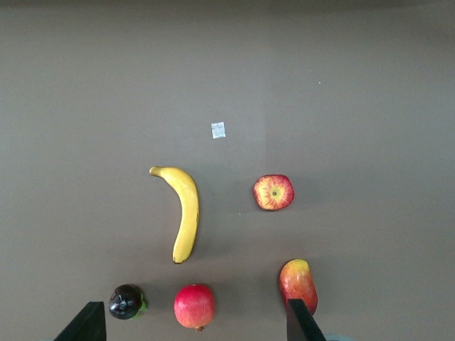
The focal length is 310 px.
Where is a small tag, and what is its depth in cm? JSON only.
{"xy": [218, 131], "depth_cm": 59.9}
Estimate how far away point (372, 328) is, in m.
0.619
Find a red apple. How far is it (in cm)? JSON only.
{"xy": [272, 192], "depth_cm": 54.9}
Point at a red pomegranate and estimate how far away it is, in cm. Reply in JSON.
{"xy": [195, 304], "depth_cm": 55.6}
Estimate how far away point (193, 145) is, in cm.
60.1
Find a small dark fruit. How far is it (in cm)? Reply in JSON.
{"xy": [125, 301], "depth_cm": 56.9}
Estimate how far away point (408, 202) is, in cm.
60.4
